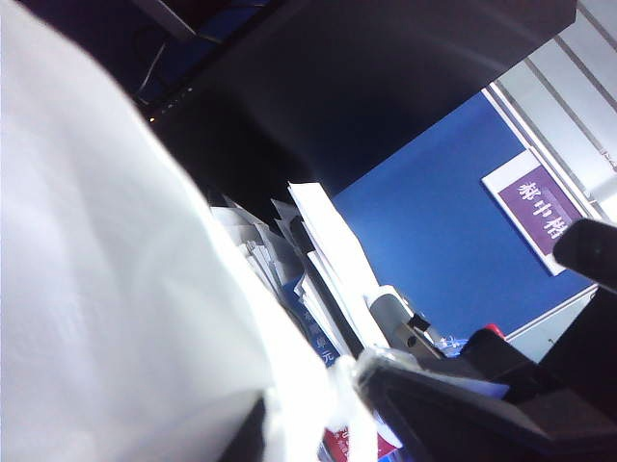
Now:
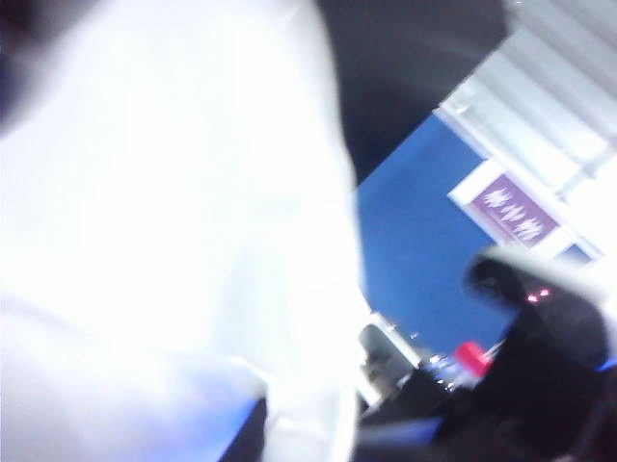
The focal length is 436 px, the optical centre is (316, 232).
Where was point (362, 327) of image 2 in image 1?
[377, 297]
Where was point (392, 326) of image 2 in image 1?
[411, 301]
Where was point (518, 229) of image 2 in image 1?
[546, 225]
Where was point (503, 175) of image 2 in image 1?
[540, 168]
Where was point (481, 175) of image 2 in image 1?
[517, 165]
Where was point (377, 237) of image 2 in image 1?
[400, 212]
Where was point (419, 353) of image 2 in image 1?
[433, 332]
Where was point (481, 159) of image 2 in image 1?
[522, 148]
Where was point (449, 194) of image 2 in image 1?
[484, 179]
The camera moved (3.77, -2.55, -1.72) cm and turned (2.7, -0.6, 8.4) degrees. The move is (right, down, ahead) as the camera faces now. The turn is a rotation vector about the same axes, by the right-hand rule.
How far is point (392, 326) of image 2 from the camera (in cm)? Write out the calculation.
In image 1: (411, 301)
Lens distortion: small
Without the rotation = (411, 301) rotated by (-2.7, 0.6, -8.4) degrees = (427, 307)
Parallax in x = 427 − 392 = 35 px
Pixels from centre = 427 − 316 = 111 px
Depth = (focal length × move right − pixels from centre × move ahead) ÷ parallax = (436 × 3.77 − 111 × (-1.72)) ÷ 35 = (1643.72 − (-190.92)) ÷ 35 = 1834.64 ÷ 35 = 52.4 cm
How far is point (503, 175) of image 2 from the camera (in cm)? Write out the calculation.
In image 1: (540, 168)
Lens distortion: small
Without the rotation = (540, 168) rotated by (-2.7, 0.6, -8.4) degrees = (534, 156)
Parallax in x = 534 − 503 = 31 px
Pixels from centre = 534 − 316 = 218 px
Depth = (focal length × move right − pixels from centre × move ahead) ÷ parallax = (436 × 3.77 − 218 × (-1.72)) ÷ 31 = (1643.72 − (-374.96)) ÷ 31 = 2018.68 ÷ 31 = 65.1 cm
